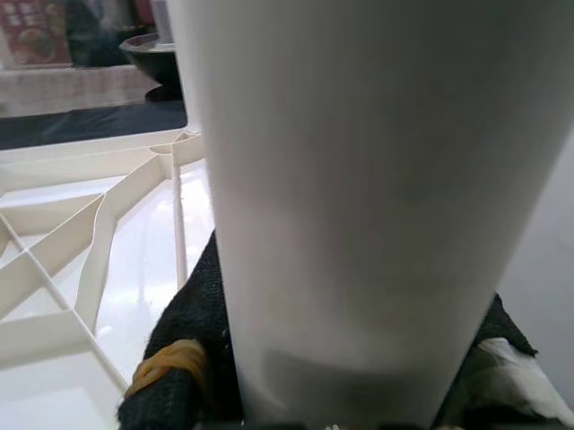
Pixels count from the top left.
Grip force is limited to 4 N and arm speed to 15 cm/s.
**Can you tell how far point (559,131) is from the camera?**
about 5.2 centimetres

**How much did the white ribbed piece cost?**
I can't tell its price from the photo.

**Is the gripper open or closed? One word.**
Open

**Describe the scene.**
A large, smooth, pale tapered object fills the middle of the view, between two dark gripper fingers. To the left is a white plastic piece with raised ribs, and a dark bowl-shaped item sits in the background at the upper left.

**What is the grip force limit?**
The grip force limit is 4 N.

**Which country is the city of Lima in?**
Lima is in Peru.

